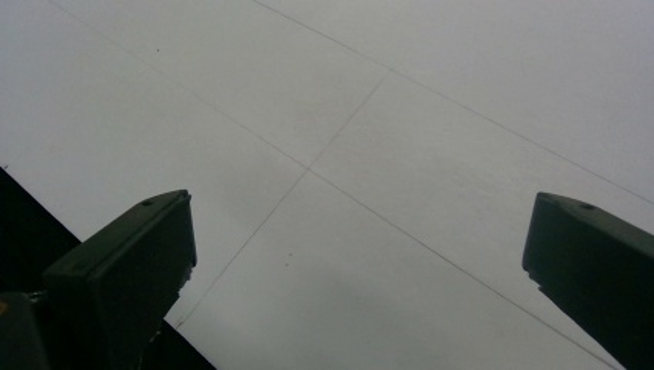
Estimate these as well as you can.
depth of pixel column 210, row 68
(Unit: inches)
9.2 inches.
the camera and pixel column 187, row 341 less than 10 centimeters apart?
No.
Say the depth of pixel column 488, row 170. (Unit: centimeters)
19.7 centimeters.
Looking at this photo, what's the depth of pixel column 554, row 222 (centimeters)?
8.4 centimeters.
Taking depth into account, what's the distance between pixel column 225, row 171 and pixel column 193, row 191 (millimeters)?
22 millimeters.
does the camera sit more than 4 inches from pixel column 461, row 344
Yes.
